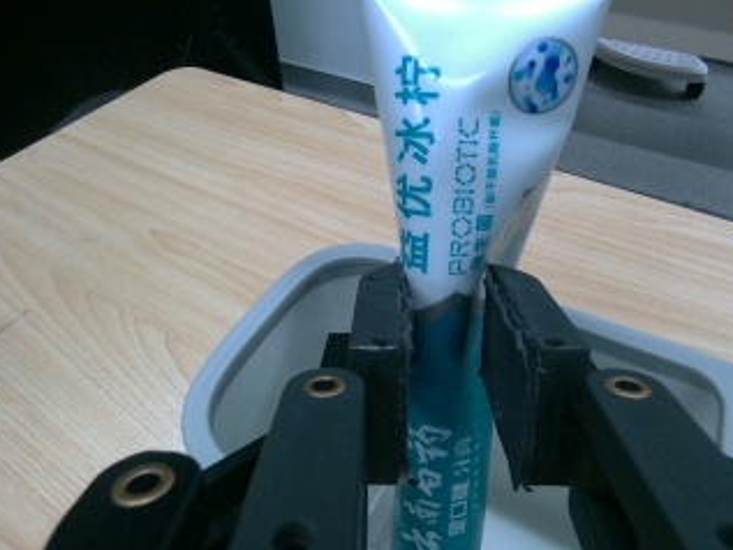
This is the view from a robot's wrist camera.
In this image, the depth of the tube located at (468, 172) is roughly 0.080 metres.
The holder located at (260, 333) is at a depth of 0.134 metres.
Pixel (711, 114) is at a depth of 1.448 metres.
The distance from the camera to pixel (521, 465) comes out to 0.075 metres.
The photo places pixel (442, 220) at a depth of 0.085 metres.
